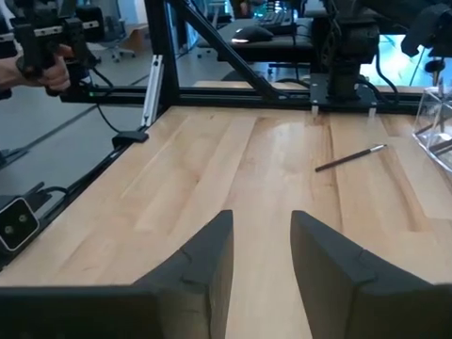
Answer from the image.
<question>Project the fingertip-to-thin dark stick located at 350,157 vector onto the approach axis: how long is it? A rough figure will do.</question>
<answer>34cm</answer>
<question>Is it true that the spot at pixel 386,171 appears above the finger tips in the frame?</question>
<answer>yes</answer>
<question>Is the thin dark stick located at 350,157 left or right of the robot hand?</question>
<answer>right</answer>
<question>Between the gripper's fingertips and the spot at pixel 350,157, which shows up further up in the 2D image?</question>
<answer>the spot at pixel 350,157</answer>
